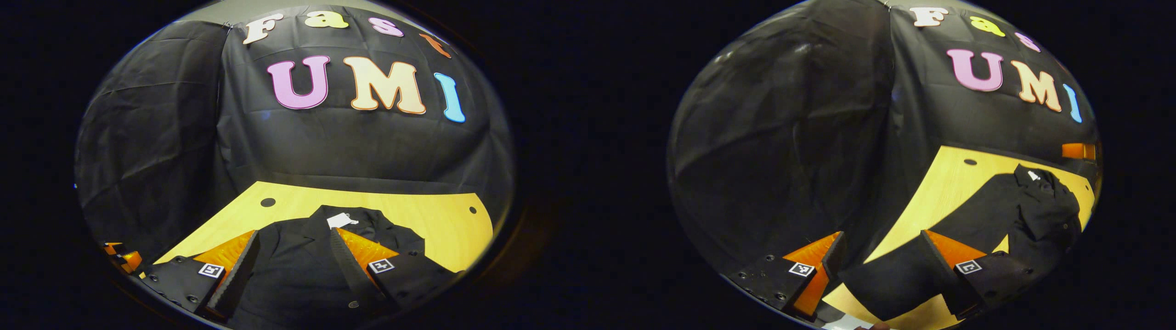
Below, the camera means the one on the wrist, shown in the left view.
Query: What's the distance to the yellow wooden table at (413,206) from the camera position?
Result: Roughly 38.7 cm.
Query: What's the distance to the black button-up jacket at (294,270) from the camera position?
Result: Roughly 25.3 cm.
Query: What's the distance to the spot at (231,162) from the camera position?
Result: Roughly 93.1 cm.
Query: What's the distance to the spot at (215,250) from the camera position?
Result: Roughly 9.5 cm.
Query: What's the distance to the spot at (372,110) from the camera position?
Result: Roughly 52.1 cm.
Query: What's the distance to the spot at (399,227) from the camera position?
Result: Roughly 31.9 cm.
